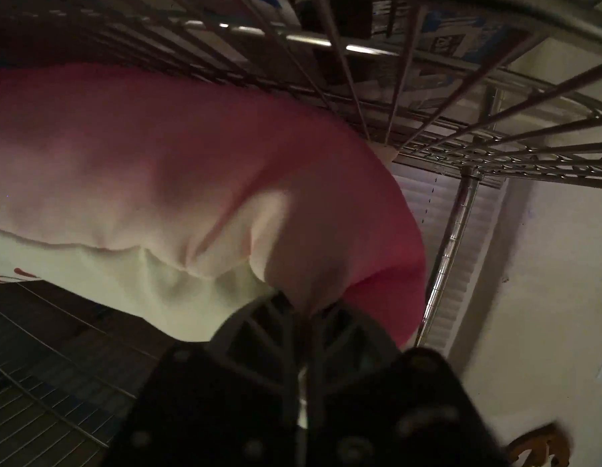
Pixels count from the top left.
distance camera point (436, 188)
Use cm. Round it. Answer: approximately 58 cm
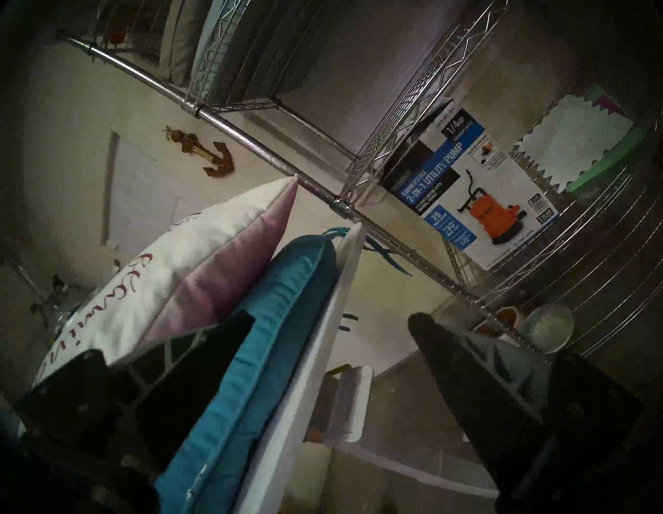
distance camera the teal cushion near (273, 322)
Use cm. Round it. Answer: approximately 25 cm
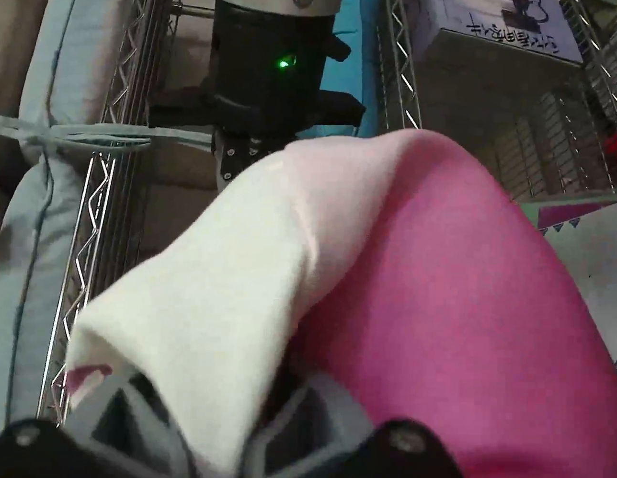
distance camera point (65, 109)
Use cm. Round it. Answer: approximately 48 cm
